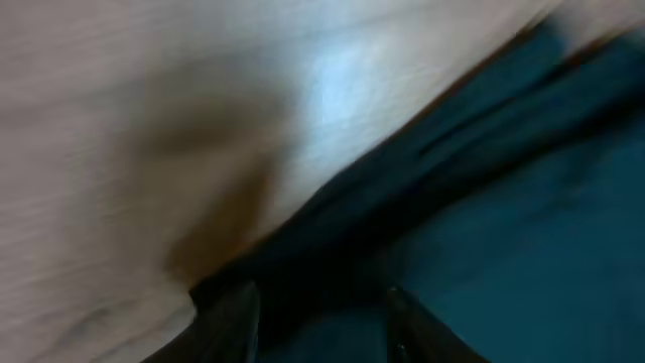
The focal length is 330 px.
Input: Looking at this photo, would you say the point at (566,180) is nearer to the camera than the point at (269,71)?
Output: No
Input: What's the range from the camera to the point at (198,214)? Reply in plain English.
Output: 14.9 centimeters or so.
Input: If I'm looking through this camera, how far away is the point at (151,246)? Reply in plain English.
Output: The camera is 14.9 centimeters from the point at (151,246).
Input: how far apart the point at (248,329) and the point at (566,180)
Reply in plain English.
Output: Straight line: 17.8 centimeters.
Input: Estimate how far from the lens the point at (181,233) is. Reply in plain English.
Output: Close to 15.0 centimeters.
Input: Which is at a greater distance from the camera, the point at (86,84) or the point at (248,329)? Reply in plain English.
Output: That's the point at (86,84).
Input: How far is the point at (269,71) to the point at (181,233)? Reply in plain English.
Output: I get 8.3 centimeters.
